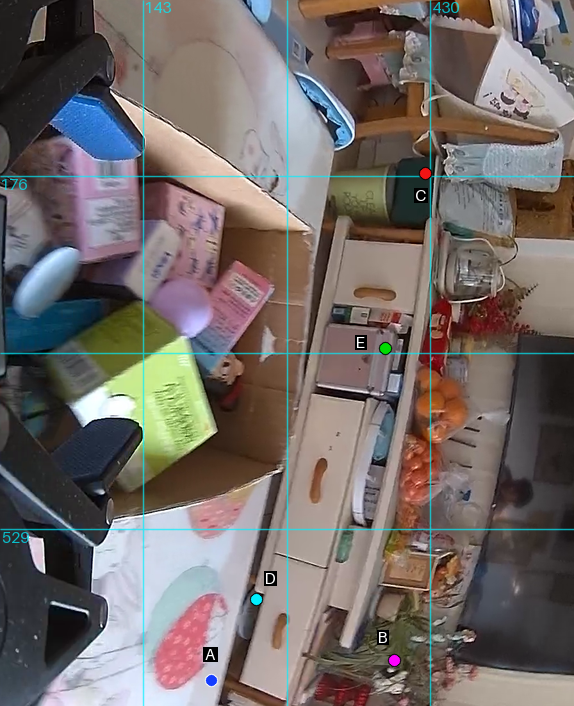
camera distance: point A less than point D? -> yes
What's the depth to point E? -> Maybe 1.4 metres.
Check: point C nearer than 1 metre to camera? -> no
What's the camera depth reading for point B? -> Point B sits about 1.3 metres away.
